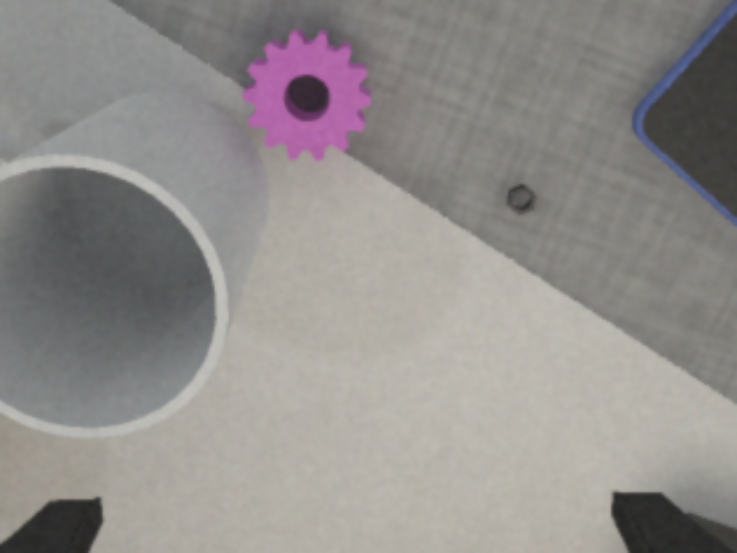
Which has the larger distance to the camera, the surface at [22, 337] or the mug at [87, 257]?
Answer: The mug at [87, 257]
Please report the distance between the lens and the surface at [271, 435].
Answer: 14.8 in
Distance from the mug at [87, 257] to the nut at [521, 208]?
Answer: 6.4 in
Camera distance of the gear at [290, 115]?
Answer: 12.3 in
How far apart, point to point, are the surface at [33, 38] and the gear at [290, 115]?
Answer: 3.8 in
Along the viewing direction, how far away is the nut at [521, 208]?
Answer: 13.6 in
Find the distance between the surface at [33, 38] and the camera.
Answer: 12.8 in
